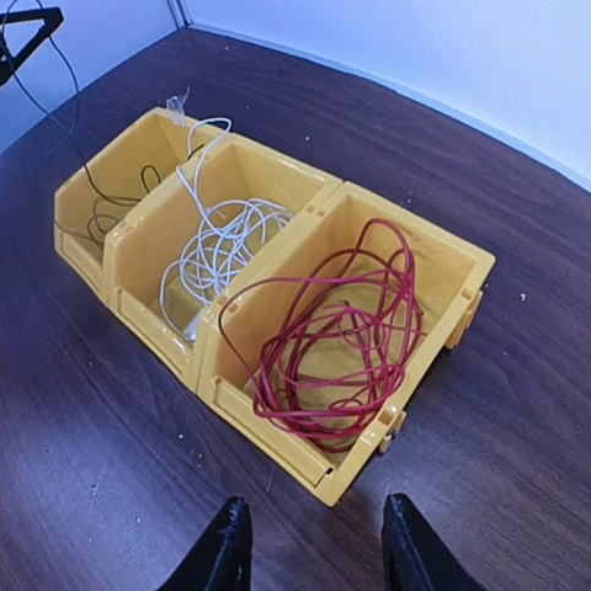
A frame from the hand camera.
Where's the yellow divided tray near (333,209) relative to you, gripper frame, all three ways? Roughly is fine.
1cm to the right, 3cm up and 22cm forward
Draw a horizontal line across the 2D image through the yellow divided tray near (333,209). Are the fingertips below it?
yes
